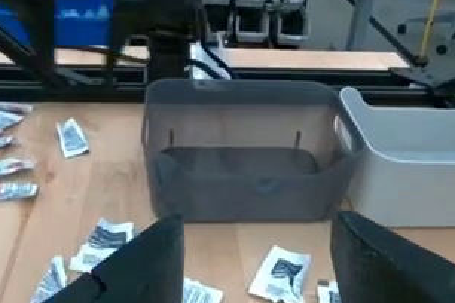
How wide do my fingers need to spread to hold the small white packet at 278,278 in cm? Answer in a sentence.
The real width of the small white packet at 278,278 is roughly 3.7 cm.
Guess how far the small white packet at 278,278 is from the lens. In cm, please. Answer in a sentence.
Along the camera's viewing axis, the small white packet at 278,278 is 38.9 cm out.
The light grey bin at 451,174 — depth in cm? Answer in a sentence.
Measured from the camera, the light grey bin at 451,174 is 41.8 cm away.
